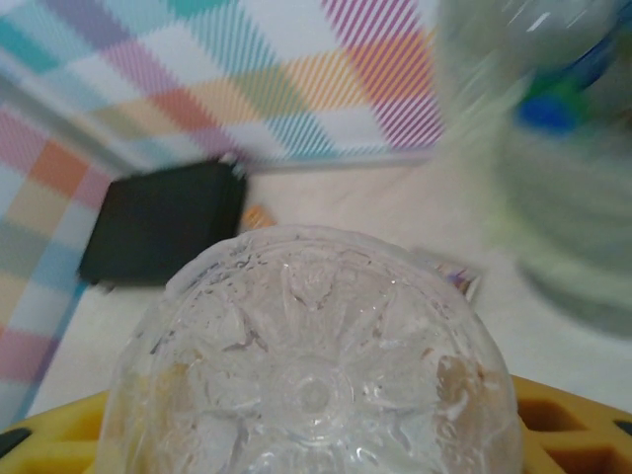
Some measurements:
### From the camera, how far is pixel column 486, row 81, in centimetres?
Estimated at 16.8 centimetres.

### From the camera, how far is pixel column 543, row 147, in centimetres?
Estimated at 15.3 centimetres.

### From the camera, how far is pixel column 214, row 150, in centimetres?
Estimated at 70.8 centimetres.

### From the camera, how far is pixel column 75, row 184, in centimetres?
Estimated at 78.4 centimetres.

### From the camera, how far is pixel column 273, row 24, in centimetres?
Estimated at 42.4 centimetres.

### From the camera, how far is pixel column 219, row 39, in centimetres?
Estimated at 46.3 centimetres.

